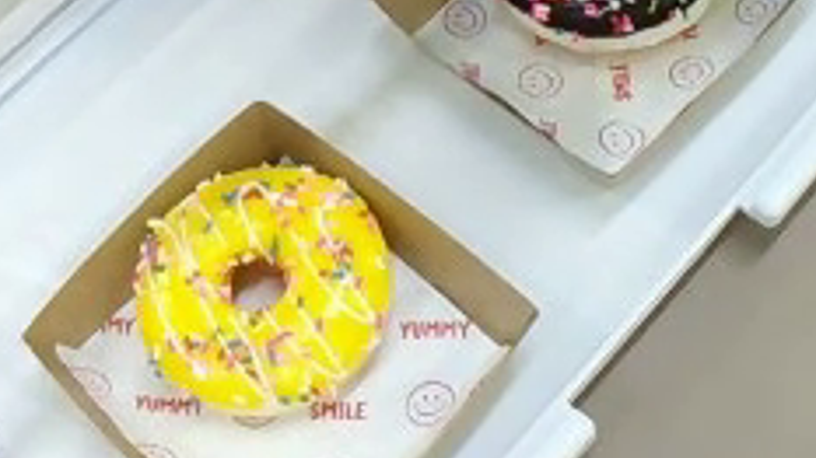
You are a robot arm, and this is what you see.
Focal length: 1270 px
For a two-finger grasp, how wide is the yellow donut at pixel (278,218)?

Approx. 3.6 inches

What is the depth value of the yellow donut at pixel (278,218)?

Approx. 17.5 inches

